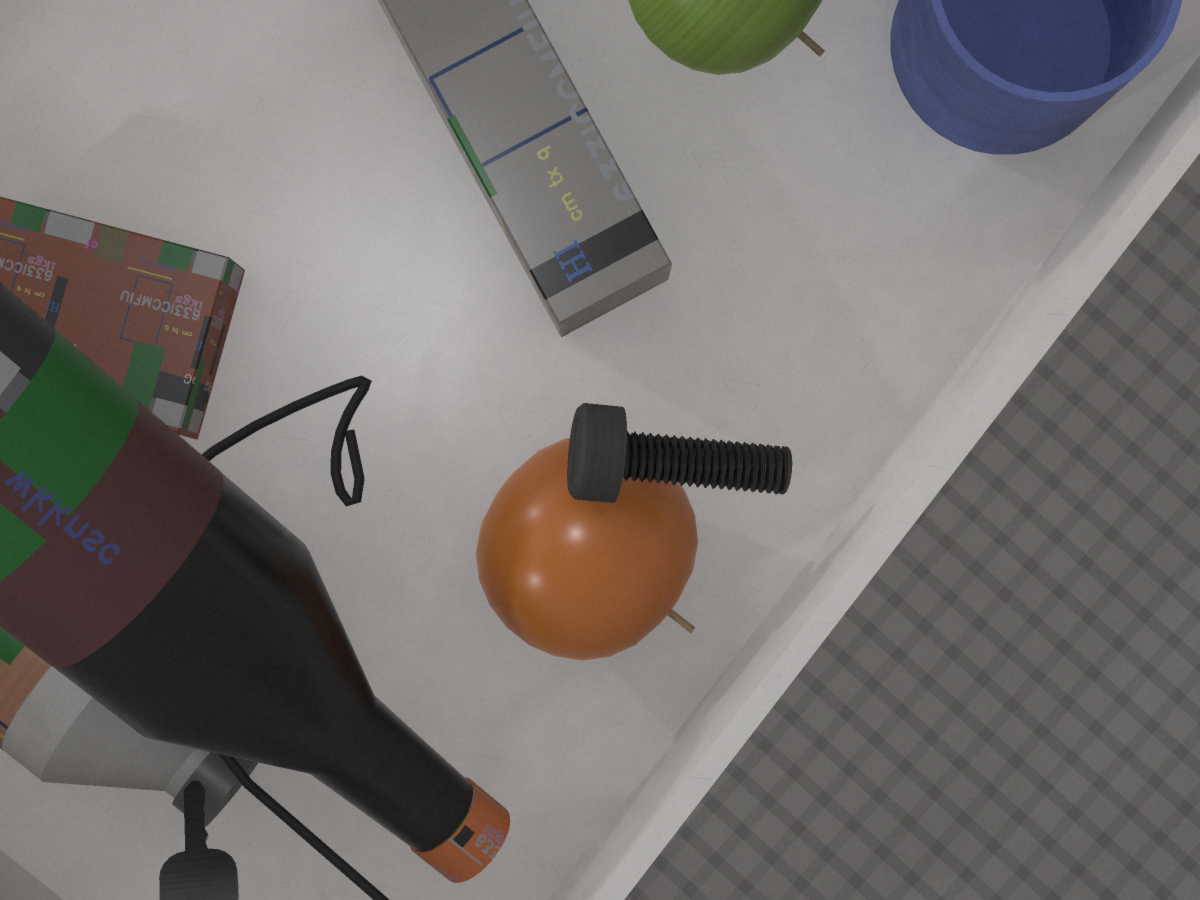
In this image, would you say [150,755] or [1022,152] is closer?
[150,755]

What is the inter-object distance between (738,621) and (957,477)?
0.309ft

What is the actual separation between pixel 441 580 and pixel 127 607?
15.7 centimetres

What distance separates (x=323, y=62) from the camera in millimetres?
679

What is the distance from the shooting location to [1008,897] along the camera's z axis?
2.184 ft

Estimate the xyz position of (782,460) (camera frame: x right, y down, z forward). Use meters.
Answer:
(0.057, 0.003, 0.593)

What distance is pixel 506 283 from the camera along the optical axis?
0.675 m

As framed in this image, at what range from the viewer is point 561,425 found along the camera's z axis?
67.2cm

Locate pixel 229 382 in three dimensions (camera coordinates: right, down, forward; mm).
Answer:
(-132, -24, 673)

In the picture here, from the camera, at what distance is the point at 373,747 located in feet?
1.940

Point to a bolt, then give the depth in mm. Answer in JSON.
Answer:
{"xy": [663, 459], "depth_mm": 586}

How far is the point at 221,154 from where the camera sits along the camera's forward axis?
67.7 centimetres

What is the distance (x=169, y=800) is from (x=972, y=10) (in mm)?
401

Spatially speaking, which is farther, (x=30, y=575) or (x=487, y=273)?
(x=487, y=273)

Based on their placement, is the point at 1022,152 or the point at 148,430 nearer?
the point at 148,430

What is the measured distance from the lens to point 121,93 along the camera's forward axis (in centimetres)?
67.8

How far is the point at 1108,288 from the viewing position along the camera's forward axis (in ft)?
2.223

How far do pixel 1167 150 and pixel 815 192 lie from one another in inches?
5.66
